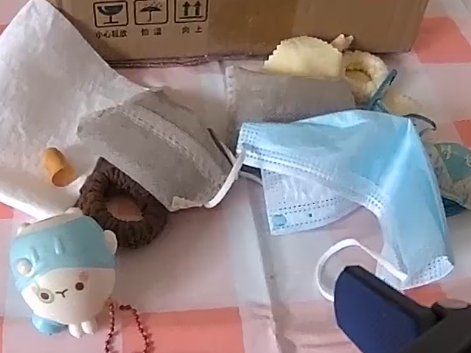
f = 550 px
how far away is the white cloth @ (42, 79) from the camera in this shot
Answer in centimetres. 31.2cm
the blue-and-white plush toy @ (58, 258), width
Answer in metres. 0.044m
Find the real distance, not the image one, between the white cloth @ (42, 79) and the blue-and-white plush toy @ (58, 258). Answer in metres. 0.127m
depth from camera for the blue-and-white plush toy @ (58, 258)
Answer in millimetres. 219mm
